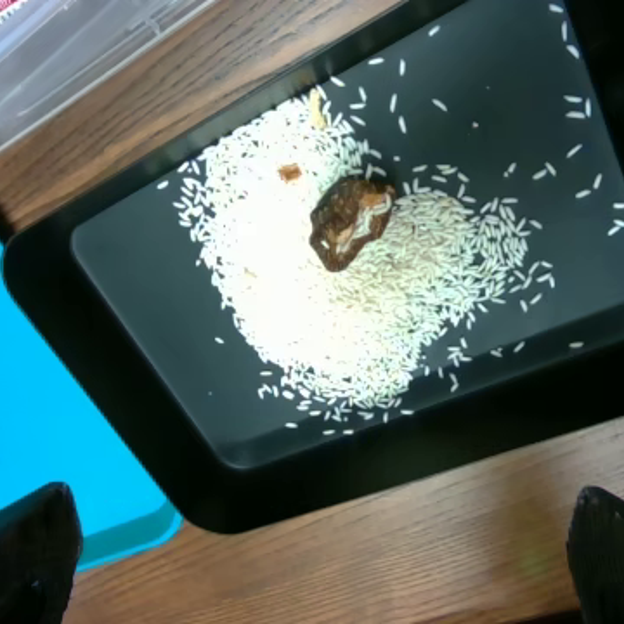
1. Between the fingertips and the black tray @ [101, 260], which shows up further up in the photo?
The black tray @ [101, 260].
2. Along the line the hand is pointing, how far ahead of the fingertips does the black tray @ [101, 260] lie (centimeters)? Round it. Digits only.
20
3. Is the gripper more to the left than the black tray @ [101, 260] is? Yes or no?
No.
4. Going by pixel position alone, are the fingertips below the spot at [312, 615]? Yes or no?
No.
